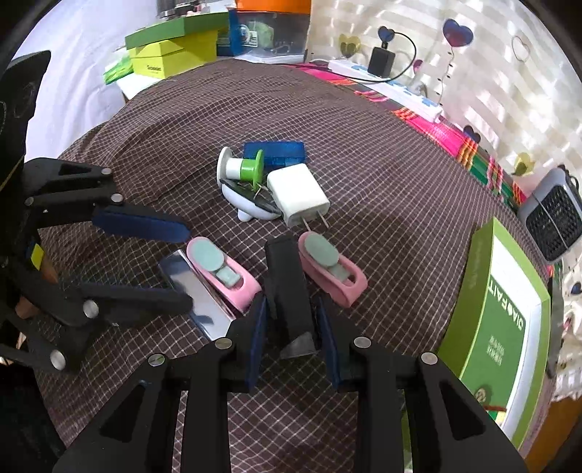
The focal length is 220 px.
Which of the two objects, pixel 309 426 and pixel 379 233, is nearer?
pixel 309 426

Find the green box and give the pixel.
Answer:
(506,320)

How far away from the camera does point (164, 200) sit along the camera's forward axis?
161 mm

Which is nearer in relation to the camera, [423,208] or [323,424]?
[323,424]

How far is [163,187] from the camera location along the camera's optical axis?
0.163 m

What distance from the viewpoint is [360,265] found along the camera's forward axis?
0.147 m

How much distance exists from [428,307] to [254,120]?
25.3 centimetres

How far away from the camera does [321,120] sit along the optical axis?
237 mm

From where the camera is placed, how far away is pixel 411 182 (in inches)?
7.94

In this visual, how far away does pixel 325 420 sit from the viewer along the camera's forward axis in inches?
3.83

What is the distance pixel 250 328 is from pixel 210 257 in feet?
0.171

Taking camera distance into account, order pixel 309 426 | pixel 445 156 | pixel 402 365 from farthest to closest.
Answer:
pixel 445 156 → pixel 309 426 → pixel 402 365

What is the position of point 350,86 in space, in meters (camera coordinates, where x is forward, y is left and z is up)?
(0.332, -0.113, 0.296)

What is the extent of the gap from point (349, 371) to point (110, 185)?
156 mm

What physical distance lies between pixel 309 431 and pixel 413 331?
92 millimetres

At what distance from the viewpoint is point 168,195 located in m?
0.163

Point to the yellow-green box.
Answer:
[164,62]

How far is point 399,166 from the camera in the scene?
21.1 centimetres

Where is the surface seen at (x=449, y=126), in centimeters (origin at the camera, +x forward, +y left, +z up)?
(32.2, -32.5, 24.0)
